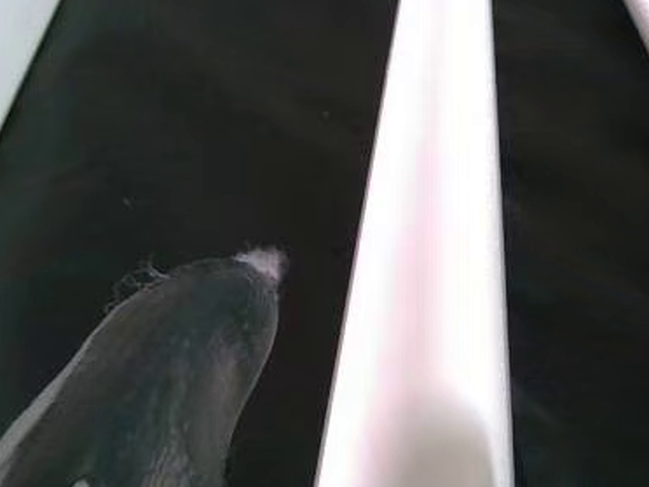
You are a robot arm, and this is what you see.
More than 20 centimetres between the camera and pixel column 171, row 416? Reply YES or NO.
NO.
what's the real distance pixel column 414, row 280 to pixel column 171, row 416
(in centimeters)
About 7.7 centimetres.
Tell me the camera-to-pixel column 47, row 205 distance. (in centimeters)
About 22.5 centimetres.
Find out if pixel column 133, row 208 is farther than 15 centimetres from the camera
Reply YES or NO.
YES.
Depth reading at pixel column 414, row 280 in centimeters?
About 13.9 centimetres.
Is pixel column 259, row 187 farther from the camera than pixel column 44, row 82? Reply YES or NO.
NO.
